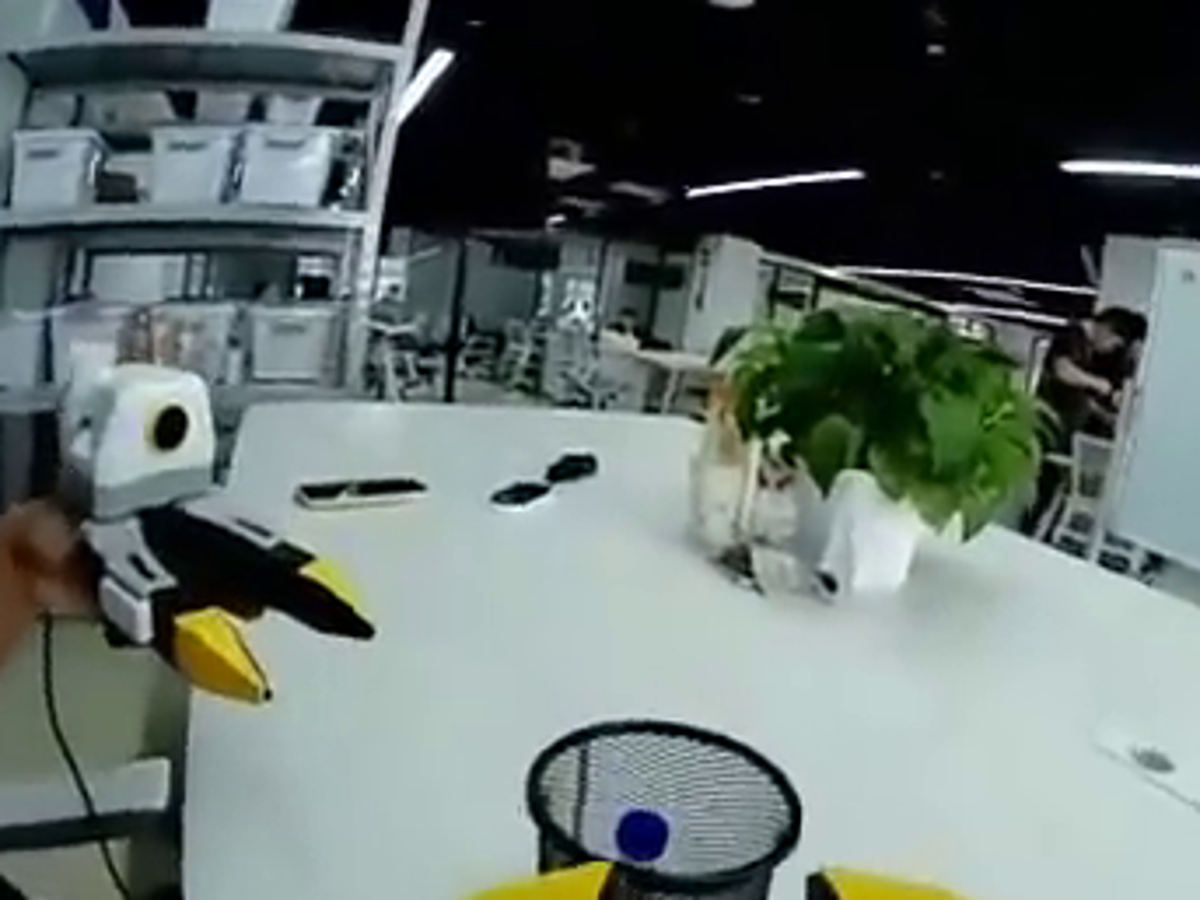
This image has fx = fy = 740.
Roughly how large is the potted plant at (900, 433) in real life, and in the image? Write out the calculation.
Actual size ≈ 26.0 cm
Edges: (828, 310), (954, 525)
Size in pixels = √((954 - 828)² + (525 - 310)²) = 249 px
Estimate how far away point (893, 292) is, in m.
5.141
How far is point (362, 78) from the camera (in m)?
2.107
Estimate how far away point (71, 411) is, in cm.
25.6
